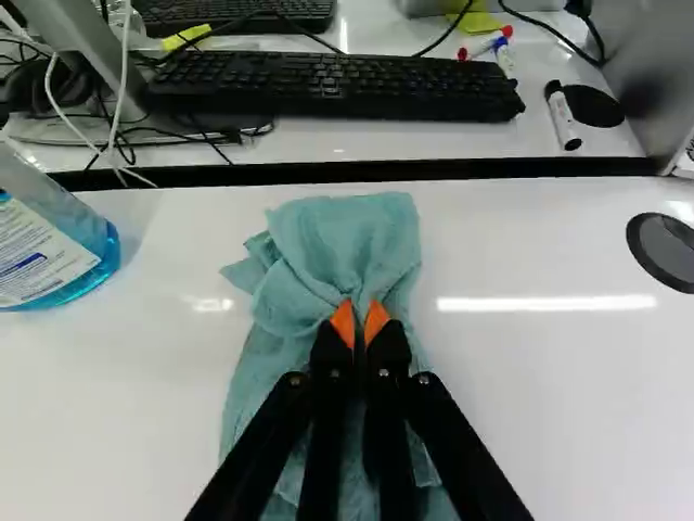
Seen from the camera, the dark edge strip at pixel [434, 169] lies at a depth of 290 mm.
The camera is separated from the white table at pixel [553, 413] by 181 mm.
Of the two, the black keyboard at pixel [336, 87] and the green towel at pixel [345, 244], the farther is the black keyboard.
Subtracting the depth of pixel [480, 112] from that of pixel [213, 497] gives -223 mm.
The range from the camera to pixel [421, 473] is 139 mm.
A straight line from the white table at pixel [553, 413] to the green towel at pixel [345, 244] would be 189 mm long.
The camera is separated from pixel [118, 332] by 206 mm.
